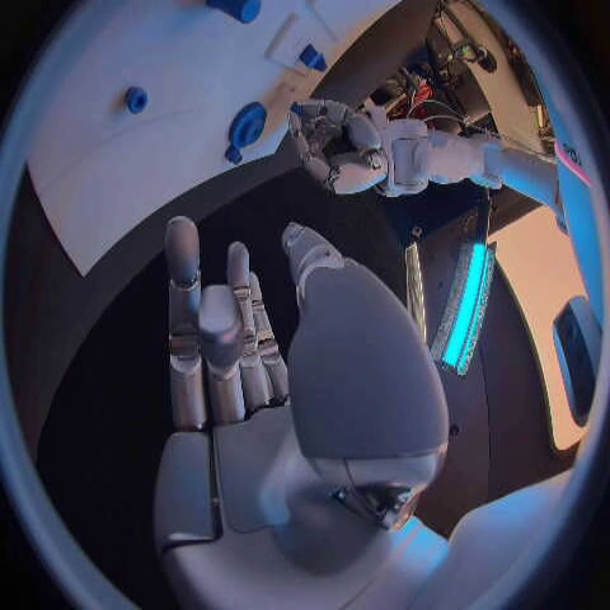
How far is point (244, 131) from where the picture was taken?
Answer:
Its depth is about 18.0 centimetres.
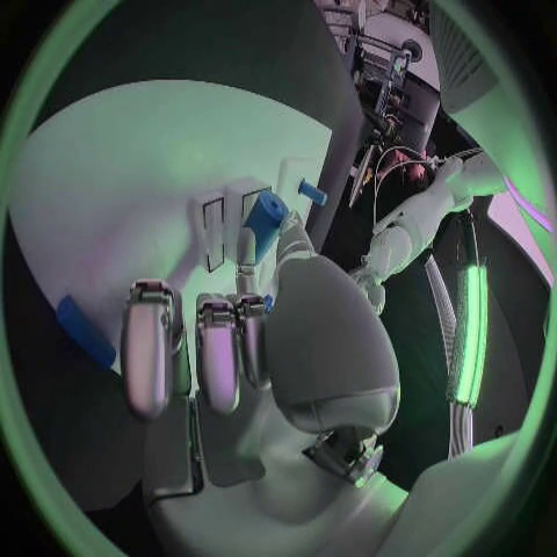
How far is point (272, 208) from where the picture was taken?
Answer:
Its depth is about 13.0 centimetres.
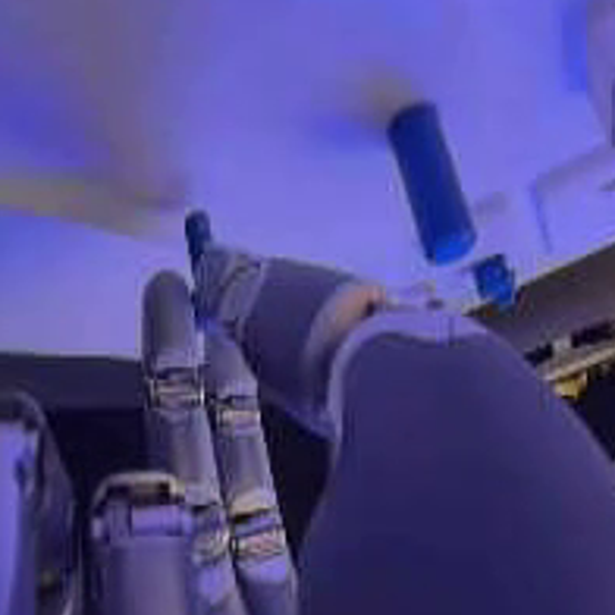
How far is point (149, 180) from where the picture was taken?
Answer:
Its depth is about 13.1 centimetres.
